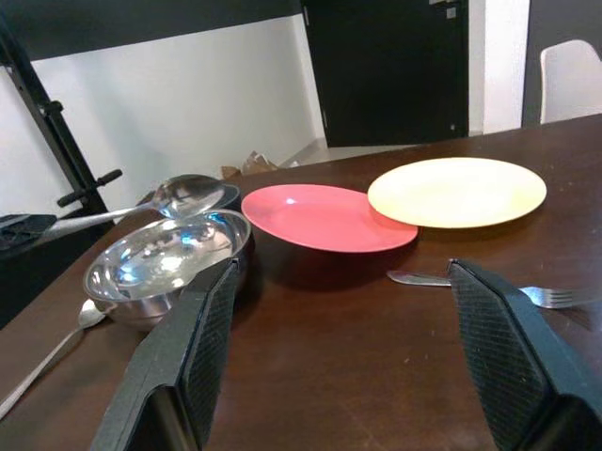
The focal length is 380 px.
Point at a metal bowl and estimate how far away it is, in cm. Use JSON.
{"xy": [136, 279], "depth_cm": 38.8}
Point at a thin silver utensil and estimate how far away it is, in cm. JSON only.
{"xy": [90, 317], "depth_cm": 40.6}
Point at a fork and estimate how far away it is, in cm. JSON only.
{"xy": [546, 298], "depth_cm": 30.5}
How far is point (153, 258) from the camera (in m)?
0.406
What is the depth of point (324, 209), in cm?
51.2
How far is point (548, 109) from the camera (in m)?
1.033
